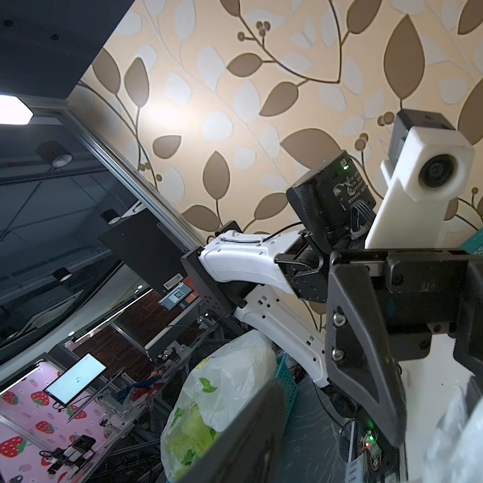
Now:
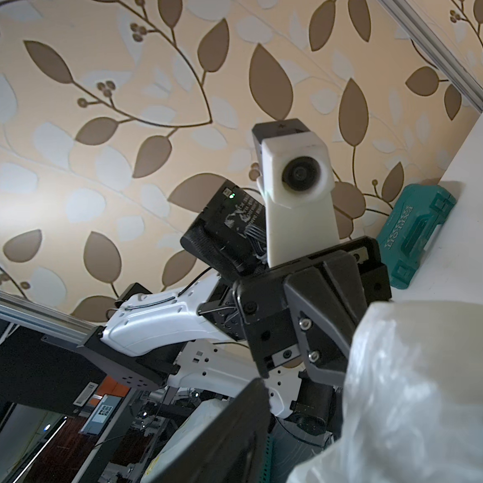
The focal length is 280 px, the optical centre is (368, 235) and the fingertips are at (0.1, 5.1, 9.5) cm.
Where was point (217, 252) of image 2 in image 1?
[317, 213]
